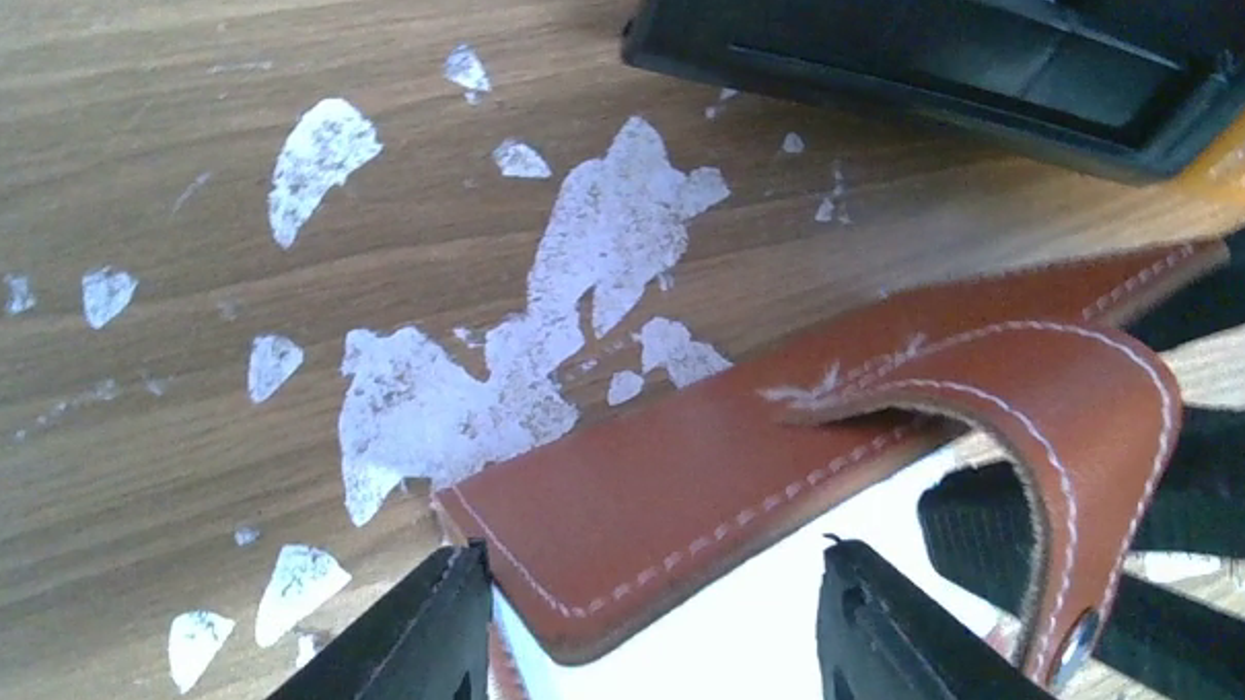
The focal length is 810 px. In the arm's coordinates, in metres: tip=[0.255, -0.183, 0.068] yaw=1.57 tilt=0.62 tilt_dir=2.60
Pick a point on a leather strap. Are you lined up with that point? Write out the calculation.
Leather strap: at (624, 476)
Spot straight below the gripper: (653, 594)
Gap right in the picture ≈ 0.004 m
Gap up in the picture ≈ 0.010 m
Picture right, in the arm's axes = (cos(yaw), sin(yaw)) = (cos(1.57), sin(1.57)) = (0.001, 1.000)
Picture up, in the arm's axes = (-sin(yaw), cos(yaw)) = (-1.000, 0.001)
Move = gap right × picture right + gap up × picture up = 0.004 × (0.001, 1.000) + 0.010 × (-1.000, 0.001) = (-0.010, 0.004) m
New position = tip + move = (0.255, -0.183) + (-0.010, 0.004) = (0.245, -0.179) m
Length of the move = √((-0.010)² + 0.004²) = 0.011 m
Lined up (within 0.02 m)? 0.011 < 0.02, so yes
